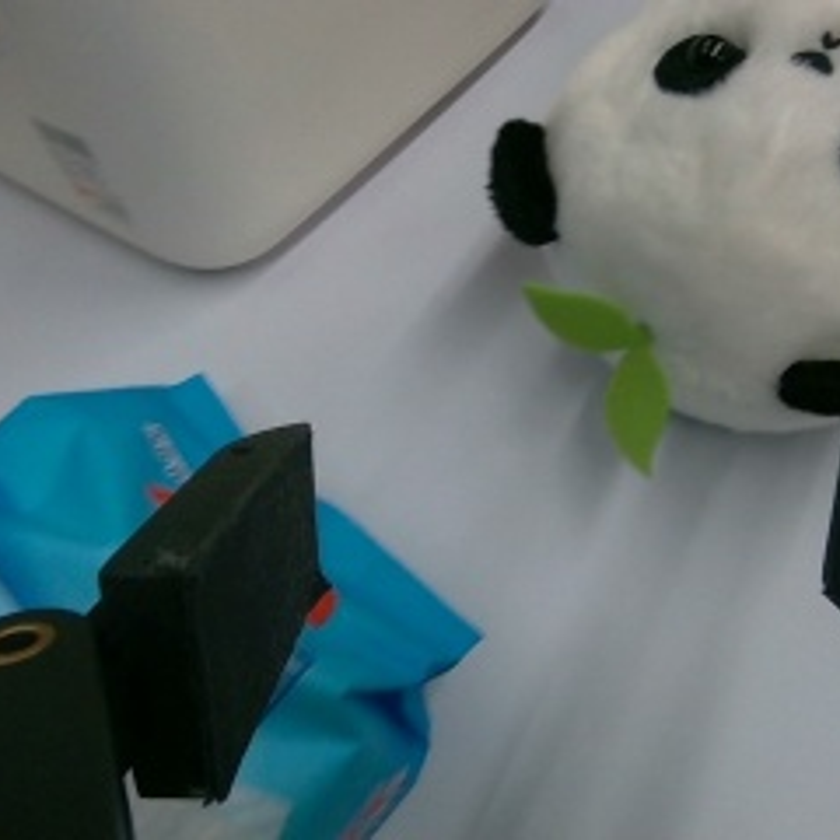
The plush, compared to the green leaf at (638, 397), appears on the right side in the image.
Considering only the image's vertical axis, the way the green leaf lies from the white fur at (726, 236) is down.
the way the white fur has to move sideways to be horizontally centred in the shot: left.
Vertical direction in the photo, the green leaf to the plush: up.
